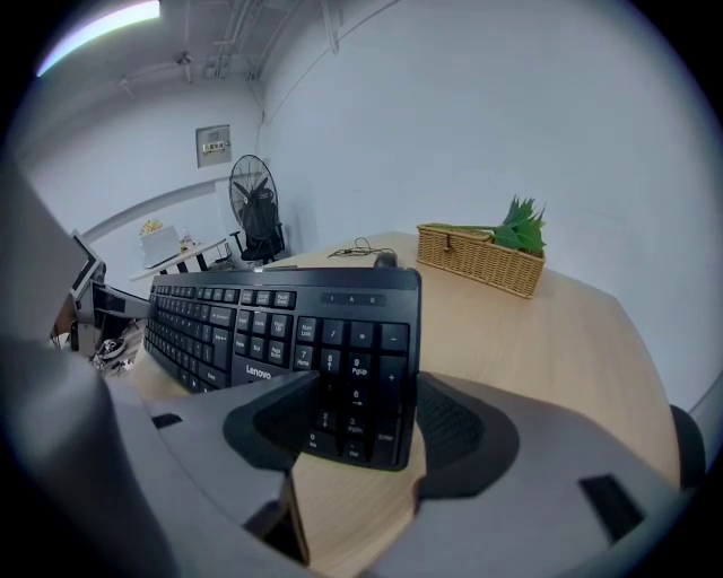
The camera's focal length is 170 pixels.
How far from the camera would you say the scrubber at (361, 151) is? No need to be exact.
I can't answer that: there isn't a scrubber in the photo.
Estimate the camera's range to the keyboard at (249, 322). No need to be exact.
11 cm.
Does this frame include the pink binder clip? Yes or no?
No.
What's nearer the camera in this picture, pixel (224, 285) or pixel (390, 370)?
Pixel (390, 370).
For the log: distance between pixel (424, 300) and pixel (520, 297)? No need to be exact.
21 cm.
